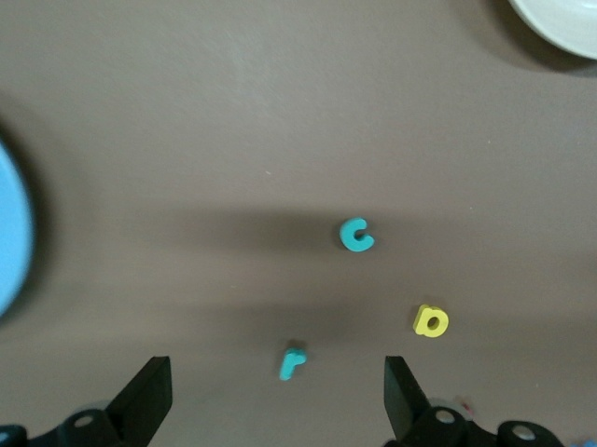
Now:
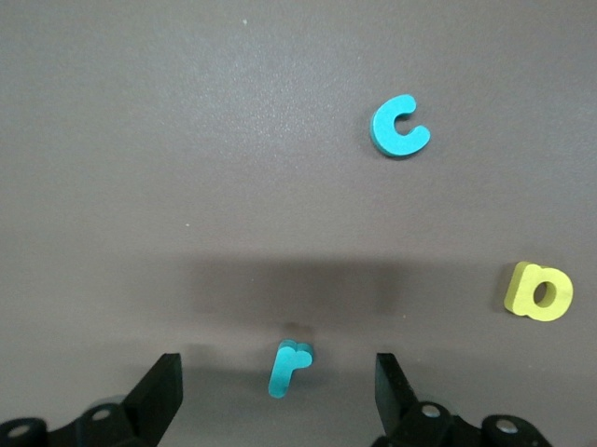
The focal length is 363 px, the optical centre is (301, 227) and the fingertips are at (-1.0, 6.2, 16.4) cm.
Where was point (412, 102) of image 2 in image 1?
[364, 223]
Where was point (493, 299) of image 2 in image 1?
[406, 324]
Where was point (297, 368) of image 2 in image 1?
[297, 364]
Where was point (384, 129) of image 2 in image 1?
[348, 237]
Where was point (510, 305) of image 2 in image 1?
[415, 329]
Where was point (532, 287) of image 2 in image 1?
[426, 319]
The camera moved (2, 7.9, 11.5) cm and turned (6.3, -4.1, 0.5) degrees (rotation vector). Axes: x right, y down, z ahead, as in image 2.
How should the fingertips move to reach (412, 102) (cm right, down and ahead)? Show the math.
Match in image 1: (364, 223)
Lens distortion: small
Without the rotation = (364, 223) rotated by (-6.3, 4.1, -0.5) degrees = (392, 263)
Parallax in y = 263 - 102 = 161 px
Pixels from centre = 263 - 227 = 36 px
Depth = (focal length * move down - pixels from centre * move ahead) / parallax = (363 * 7.9 - 36 * 11.5) / 161 = (2867.7 - 414) / 161 = 2453.7 / 161 = 15.2 cm
Right of the camera = (x - centre x) * depth / focal length = (412 - 301) * 15.2 / 363 = 4.6 cm
Down from the camera = (y - centre y) * depth / focal length = (102 - 227) * 15.2 / 363 = -5.2 cm
Offset = (right, down, depth) - fingertips = (4.6, -5.2, 15.2) - (-1.0, 6.2, 16.4) = (5.6, -11.4, -1.2) cm
Would closing now pinch that exact spot? no
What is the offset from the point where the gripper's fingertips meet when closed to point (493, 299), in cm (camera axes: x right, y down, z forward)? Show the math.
Match in image 1: (406, 324)
Lens distortion: small
Without the rotation = (406, 324) rotated by (-6.3, 4.1, -0.5) degrees = (440, 370)
Parallax in y = 370 - 299 = 71 px
Pixels from centre = 370 - 227 = 143 px
Depth = (focal length * move down - pixels from centre * move ahead) / parallax = (363 * 7.9 - 143 * 11.5) / 71 = (2867.7 - 1644.5) / 71 = 1223.2 / 71 = 17.2 cm
Right of the camera ≈ 9.2 cm
Down from the camera ≈ 3.5 cm
Offset = (right, down, depth) - fingertips = (9.2, 3.5, 17.2) - (-1.0, 6.2, 16.4) = (10.2, -2.7, 0.8) cm
Would closing now pinch that exact spot? no
